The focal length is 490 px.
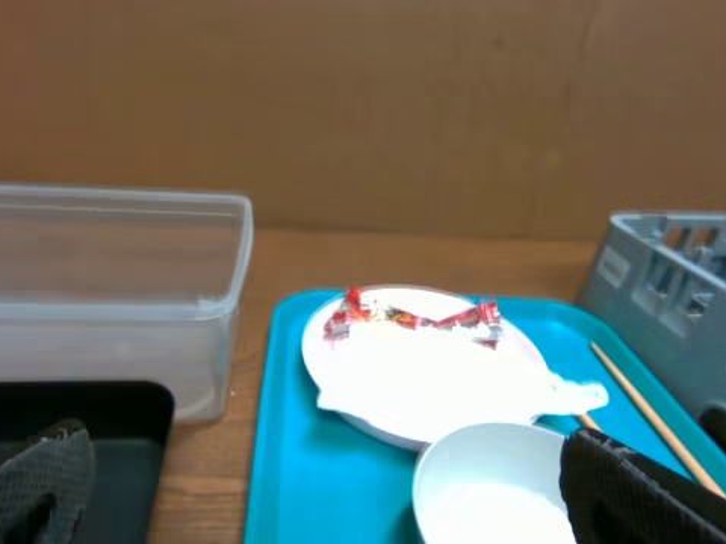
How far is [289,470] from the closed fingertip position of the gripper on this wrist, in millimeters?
224

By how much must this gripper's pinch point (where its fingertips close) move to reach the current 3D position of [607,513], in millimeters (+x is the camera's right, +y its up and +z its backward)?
(48, -6, 10)

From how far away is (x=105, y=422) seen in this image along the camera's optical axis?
11.43 inches

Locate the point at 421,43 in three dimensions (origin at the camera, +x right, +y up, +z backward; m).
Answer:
(0.062, 0.249, -0.537)

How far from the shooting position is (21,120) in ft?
1.749

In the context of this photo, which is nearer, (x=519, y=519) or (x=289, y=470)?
(x=519, y=519)

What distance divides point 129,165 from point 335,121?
0.251m

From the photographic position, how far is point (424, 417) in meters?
0.320

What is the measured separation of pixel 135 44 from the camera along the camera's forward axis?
508 millimetres

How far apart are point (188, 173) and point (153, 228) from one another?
0.603 ft

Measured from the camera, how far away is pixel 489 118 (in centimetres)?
58.6

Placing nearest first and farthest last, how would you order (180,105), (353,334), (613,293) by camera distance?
(353,334) < (613,293) < (180,105)

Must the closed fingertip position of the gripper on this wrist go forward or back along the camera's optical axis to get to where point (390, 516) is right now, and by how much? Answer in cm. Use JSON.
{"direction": "forward", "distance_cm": 18.5}

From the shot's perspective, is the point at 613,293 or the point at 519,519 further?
the point at 613,293

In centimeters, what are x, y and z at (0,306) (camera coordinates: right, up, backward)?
(-19.8, -1.9, -25.3)

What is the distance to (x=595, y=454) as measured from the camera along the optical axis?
0.088 meters

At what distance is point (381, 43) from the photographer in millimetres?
533

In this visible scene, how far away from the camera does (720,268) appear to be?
0.525m

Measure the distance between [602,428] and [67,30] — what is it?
0.621 m

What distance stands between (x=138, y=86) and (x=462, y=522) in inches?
20.69

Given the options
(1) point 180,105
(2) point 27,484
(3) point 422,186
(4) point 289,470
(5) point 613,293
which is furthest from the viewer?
(3) point 422,186

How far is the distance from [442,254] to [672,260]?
24.9cm

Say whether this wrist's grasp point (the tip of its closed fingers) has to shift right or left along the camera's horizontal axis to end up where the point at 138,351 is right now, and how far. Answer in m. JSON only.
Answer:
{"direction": "left", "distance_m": 0.123}

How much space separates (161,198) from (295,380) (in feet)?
0.629

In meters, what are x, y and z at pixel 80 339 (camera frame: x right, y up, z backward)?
(-0.160, -0.038, -0.267)

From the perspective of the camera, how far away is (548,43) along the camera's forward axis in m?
0.554

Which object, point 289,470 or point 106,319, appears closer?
point 106,319
